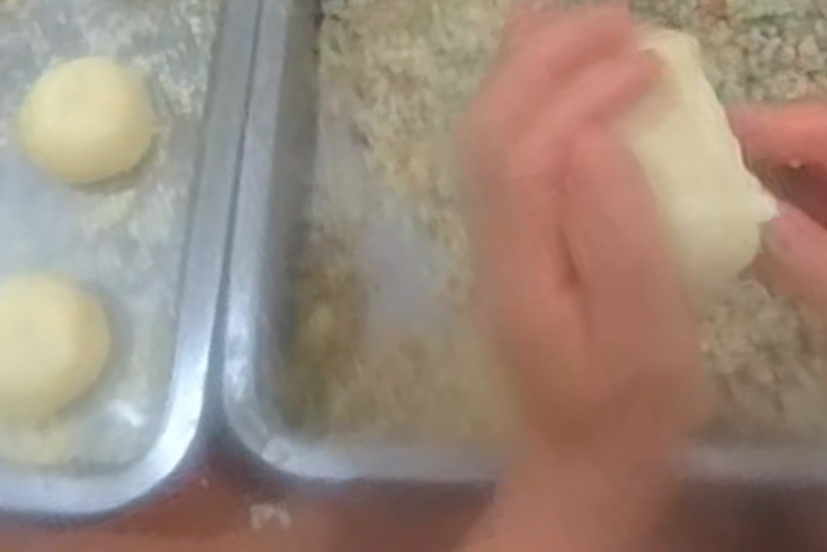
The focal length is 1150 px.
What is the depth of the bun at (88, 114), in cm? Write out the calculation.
Endpoints: (17, 122), (159, 122)
Actual size ≈ 6.0 cm
Size in pixels = 159 - 17 = 142 px
Depth = focal length × actual size / size in pixels = 1150 × 6.0 / 142 = 48.6 cm
